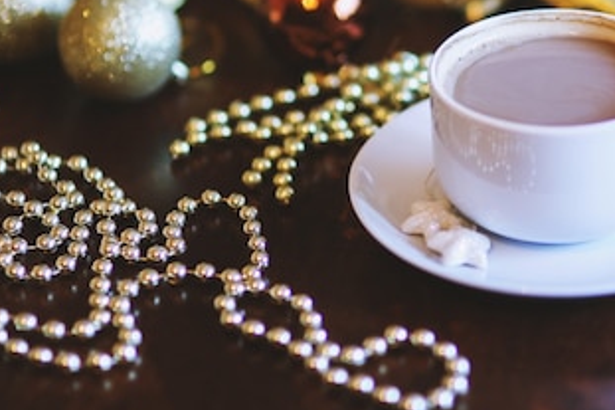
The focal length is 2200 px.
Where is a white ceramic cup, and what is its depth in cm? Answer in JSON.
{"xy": [560, 151], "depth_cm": 78.9}
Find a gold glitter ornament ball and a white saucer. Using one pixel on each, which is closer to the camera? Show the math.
Gold glitter ornament ball: pixel (119, 40), depth ≈ 92.3 cm
White saucer: pixel (560, 264), depth ≈ 81.0 cm
Compare the depths: 81.0 < 92.3
Answer: white saucer
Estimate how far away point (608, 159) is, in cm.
79.5
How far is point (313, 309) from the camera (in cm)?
81.9
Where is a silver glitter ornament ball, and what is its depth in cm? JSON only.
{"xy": [12, 2], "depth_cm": 95.5}
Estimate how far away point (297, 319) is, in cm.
81.7
